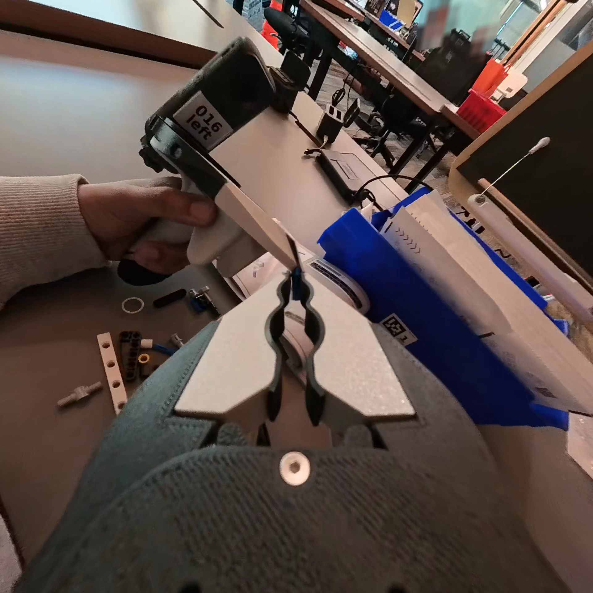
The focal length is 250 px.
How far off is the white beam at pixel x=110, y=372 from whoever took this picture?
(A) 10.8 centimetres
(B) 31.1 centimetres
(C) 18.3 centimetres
C
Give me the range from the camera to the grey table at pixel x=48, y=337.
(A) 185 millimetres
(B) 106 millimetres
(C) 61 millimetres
A
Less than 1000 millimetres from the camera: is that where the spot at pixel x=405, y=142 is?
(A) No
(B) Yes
A
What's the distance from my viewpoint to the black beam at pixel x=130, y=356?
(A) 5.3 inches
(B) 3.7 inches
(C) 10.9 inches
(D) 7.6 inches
D
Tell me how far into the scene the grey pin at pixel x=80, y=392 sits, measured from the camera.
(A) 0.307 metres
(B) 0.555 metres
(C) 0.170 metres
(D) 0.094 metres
C
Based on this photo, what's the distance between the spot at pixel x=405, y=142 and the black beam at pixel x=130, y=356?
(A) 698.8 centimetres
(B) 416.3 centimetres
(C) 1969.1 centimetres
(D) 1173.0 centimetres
B
